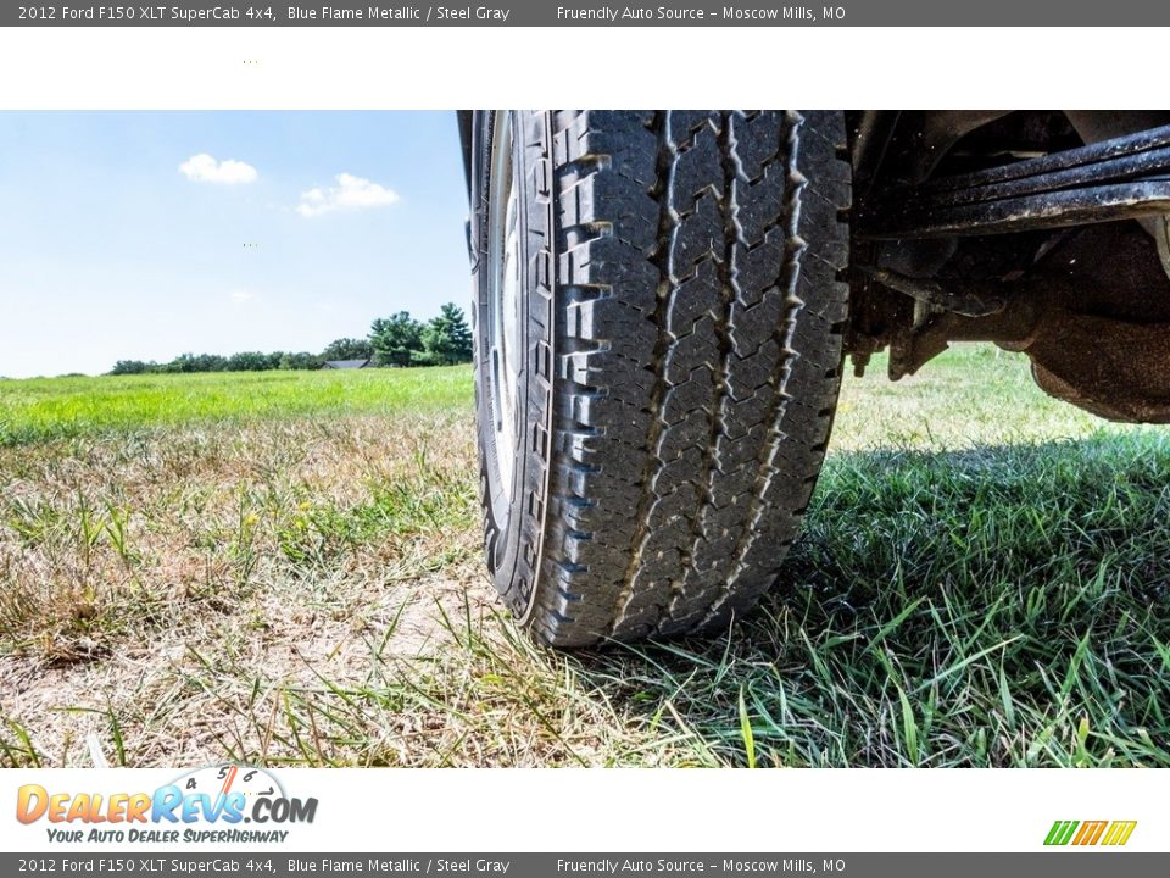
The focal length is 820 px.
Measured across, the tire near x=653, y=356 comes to 25 cm.
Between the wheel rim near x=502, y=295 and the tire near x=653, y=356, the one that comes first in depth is the tire.
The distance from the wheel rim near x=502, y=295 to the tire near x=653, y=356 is 42 cm.
